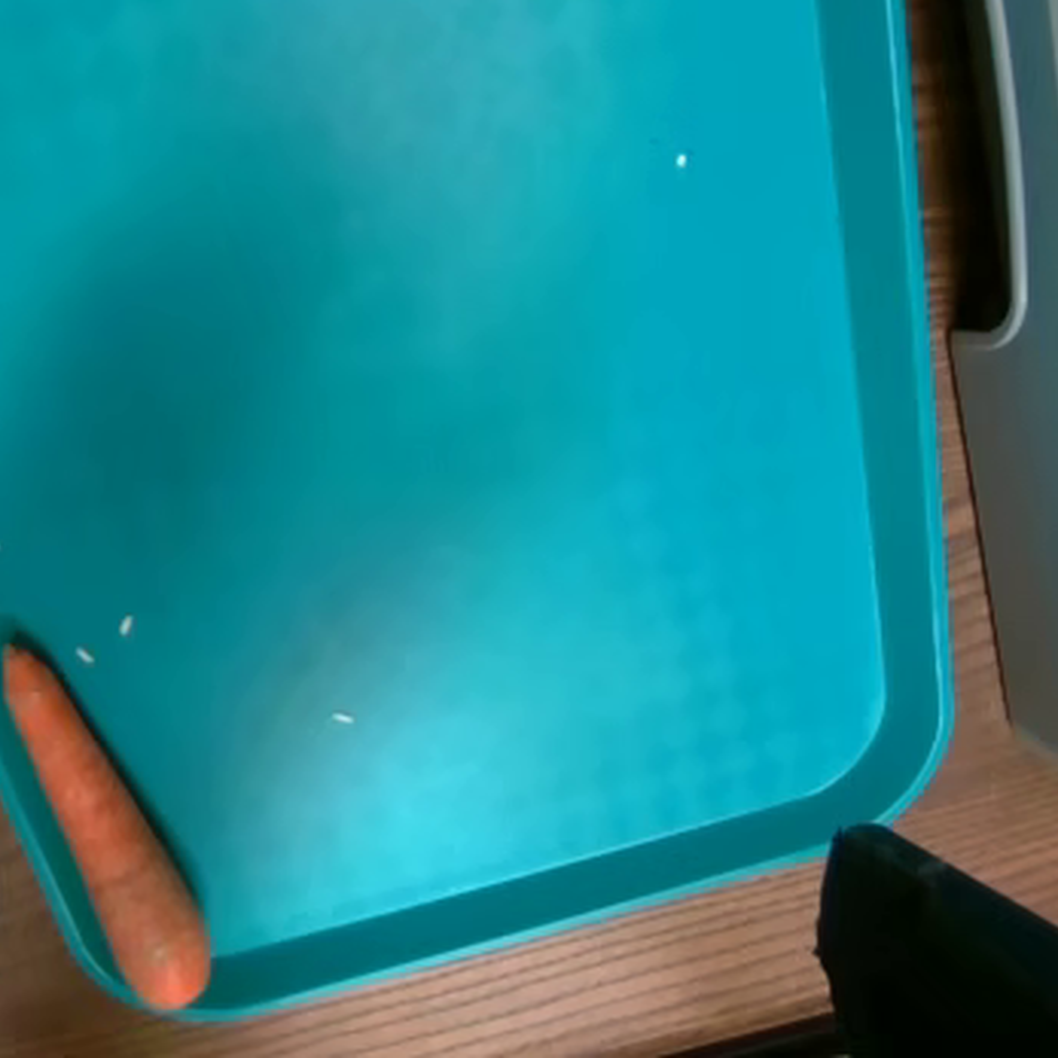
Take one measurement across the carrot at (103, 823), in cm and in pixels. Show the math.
True size ≈ 2.2 cm
Edges: (69, 838), (139, 808)
Size in the image = √((139 - 69)² + (838 - 808)²) = 76 px
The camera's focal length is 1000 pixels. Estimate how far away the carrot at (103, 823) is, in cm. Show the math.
Depth = focal length × true size / size in the image = 1000 × 2.2 / 76 = 28.9 cm
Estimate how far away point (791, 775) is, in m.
0.344
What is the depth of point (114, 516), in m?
0.292
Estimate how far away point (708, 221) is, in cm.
28.3
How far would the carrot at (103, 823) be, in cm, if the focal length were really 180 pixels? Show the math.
Depth = focal length × true size / size in the image = 180 × 2.2 / 76 = 5.2 cm
